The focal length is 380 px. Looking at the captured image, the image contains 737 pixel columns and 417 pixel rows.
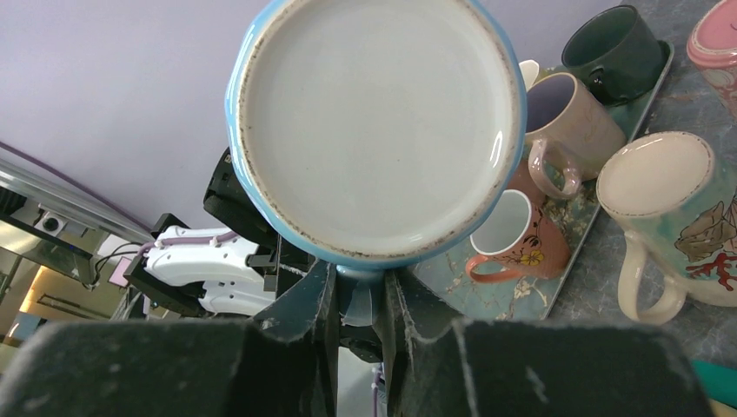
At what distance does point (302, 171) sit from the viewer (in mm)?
95

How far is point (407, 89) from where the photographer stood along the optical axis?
9.4 centimetres

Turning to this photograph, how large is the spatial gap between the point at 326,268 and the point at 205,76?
2.061 ft

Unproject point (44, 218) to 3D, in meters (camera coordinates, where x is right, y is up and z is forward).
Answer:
(-0.583, -0.016, 0.673)

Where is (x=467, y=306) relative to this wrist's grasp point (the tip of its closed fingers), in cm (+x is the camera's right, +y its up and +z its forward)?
(14.5, -12.1, 38.7)

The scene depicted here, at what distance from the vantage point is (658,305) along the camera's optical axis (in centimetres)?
32.7

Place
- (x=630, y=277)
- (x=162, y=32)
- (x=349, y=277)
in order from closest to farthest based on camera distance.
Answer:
(x=349, y=277), (x=630, y=277), (x=162, y=32)

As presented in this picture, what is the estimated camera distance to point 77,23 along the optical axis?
571 mm

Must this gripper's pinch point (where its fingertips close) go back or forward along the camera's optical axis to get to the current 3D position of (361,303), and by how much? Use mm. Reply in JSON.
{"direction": "back", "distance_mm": 29}

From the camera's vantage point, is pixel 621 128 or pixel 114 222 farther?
pixel 114 222

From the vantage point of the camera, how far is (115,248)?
738mm

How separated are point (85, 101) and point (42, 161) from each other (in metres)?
0.152

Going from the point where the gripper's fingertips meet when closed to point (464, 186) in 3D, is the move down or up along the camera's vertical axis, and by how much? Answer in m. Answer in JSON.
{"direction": "up", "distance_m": 0.023}

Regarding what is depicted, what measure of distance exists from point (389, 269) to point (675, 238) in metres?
0.260

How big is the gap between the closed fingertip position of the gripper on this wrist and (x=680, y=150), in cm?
25.4

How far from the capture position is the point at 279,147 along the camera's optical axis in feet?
0.308

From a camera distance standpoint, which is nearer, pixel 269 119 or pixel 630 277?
pixel 269 119

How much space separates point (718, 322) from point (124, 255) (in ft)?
2.765

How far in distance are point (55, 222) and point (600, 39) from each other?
933mm

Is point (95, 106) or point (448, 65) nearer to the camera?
point (448, 65)

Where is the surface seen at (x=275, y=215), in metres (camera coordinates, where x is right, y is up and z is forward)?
(-0.023, -0.002, 0.095)

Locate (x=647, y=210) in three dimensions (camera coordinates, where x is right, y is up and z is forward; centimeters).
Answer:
(19.5, -0.1, 25.8)

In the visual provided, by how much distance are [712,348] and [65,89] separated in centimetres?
89.3

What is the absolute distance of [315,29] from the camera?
91 mm

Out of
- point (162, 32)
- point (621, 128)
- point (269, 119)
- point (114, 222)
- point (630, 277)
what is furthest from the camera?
point (114, 222)

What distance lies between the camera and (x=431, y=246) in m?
0.099

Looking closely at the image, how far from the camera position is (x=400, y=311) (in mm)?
83
